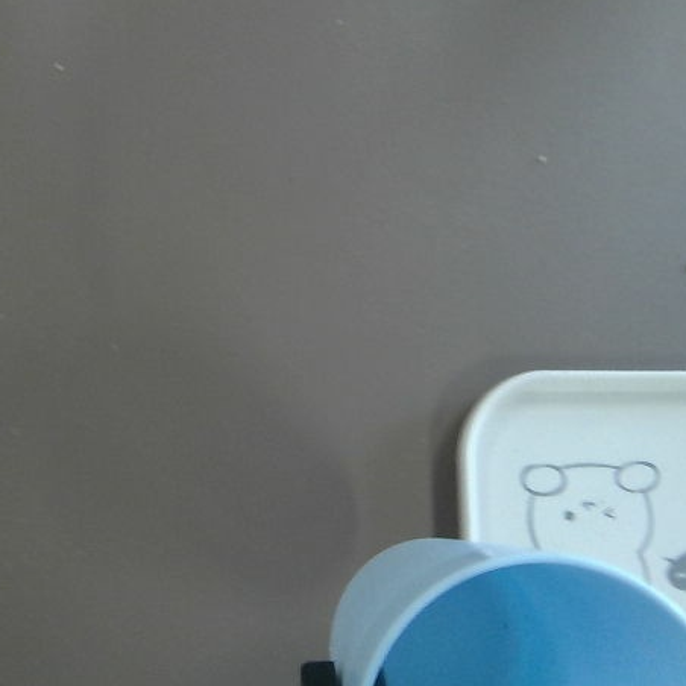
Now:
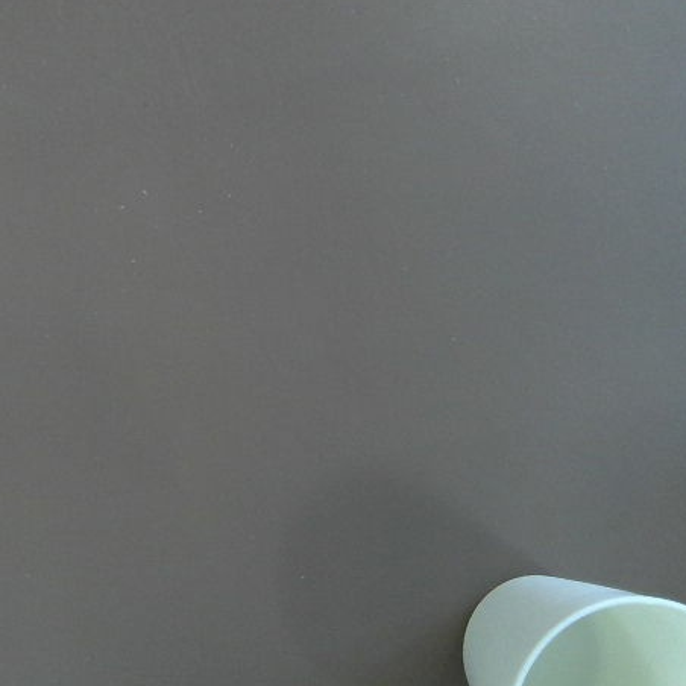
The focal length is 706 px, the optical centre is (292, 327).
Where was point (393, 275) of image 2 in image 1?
out of view
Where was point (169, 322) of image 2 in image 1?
out of view
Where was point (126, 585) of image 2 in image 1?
out of view
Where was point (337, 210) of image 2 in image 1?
out of view
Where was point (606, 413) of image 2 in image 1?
out of view
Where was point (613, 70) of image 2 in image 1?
[78, 397]
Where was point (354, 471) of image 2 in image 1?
out of view
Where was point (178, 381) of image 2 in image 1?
out of view
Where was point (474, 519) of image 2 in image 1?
out of view
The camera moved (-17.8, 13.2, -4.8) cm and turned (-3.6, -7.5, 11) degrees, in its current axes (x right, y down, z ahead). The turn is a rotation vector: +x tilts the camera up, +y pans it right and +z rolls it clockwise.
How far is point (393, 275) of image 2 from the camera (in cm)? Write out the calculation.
Match in image 1: out of view, so can't triangulate
Depth by eye ≈ 29.1 cm
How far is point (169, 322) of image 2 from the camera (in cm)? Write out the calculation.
Match in image 1: out of view, so can't triangulate
Depth by eye ≈ 28.6 cm
